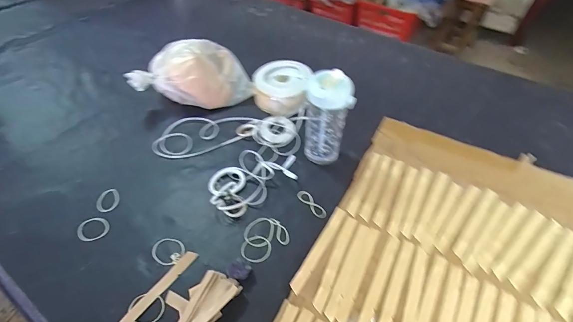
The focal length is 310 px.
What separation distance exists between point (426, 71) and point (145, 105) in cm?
84.7

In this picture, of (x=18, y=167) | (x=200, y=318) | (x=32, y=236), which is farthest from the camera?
(x=18, y=167)

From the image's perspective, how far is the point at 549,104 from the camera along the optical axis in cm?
84.8

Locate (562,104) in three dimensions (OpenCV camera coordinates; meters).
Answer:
(0.754, -0.154, 0.840)

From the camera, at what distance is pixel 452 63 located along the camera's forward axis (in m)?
0.94

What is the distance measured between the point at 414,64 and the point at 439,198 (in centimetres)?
52.5

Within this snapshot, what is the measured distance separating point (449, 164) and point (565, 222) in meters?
0.23

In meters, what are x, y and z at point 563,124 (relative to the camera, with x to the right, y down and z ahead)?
(0.747, -0.097, 0.828)

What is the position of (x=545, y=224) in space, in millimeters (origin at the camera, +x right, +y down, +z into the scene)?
(513, 125, 609)

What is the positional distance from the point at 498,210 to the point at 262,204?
487mm

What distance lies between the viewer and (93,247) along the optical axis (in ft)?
1.93

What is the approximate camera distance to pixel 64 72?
0.91m

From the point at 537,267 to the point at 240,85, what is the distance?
0.76 m

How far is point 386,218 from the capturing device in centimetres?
62.2

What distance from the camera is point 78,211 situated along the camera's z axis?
631mm

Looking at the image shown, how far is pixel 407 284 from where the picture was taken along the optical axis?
1.754 ft

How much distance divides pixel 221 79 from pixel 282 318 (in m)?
0.59

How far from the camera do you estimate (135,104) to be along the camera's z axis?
842mm

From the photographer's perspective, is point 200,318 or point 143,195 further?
point 143,195

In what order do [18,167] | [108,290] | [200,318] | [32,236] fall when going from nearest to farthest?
[200,318] < [108,290] < [32,236] < [18,167]

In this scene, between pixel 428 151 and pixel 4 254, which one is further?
pixel 428 151

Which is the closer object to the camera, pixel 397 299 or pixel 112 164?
pixel 397 299

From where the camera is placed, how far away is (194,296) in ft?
1.69
